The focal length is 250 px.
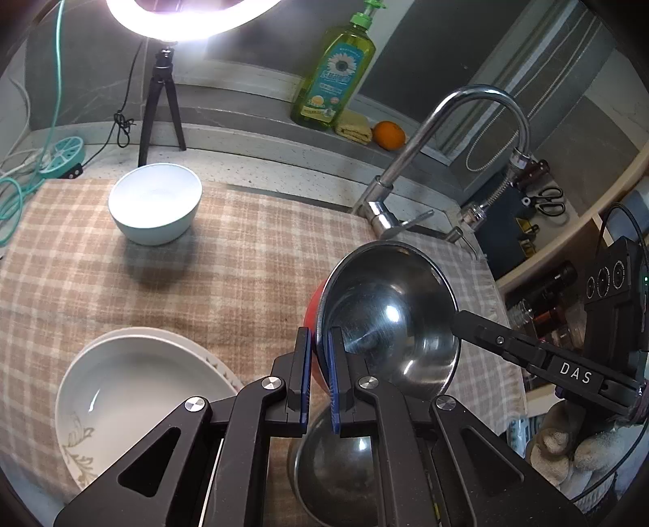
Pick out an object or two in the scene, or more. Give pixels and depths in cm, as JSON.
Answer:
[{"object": "checked cloth", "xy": [243, 263], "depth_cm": 28.3}, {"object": "white bowl", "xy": [156, 202], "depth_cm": 23.9}, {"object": "tripod", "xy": [151, 105], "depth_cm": 24.7}, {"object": "chrome tap", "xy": [409, 155], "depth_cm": 31.8}, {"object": "green soap bottle", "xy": [332, 77], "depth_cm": 32.6}]

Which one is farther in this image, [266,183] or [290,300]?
[266,183]

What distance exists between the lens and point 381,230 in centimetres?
37.6

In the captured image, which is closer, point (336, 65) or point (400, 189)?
point (336, 65)

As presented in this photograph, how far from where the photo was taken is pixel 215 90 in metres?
0.387

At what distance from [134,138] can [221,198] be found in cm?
27.4

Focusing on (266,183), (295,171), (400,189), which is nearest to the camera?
(266,183)

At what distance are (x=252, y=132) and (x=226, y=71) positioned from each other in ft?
0.578

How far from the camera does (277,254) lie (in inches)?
12.17

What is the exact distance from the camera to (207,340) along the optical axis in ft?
0.727

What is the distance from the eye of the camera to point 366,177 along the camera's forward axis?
52.5 cm

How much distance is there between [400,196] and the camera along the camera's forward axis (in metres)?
0.579

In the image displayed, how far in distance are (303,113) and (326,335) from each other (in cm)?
41.3

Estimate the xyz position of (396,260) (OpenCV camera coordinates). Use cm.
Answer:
(5.1, -0.5, 16.1)

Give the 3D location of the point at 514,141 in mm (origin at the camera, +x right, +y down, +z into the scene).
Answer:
(487, -317, 419)

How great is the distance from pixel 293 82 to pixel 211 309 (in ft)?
1.589

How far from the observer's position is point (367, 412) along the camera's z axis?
0.068 meters

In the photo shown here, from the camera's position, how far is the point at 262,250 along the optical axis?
0.302 meters
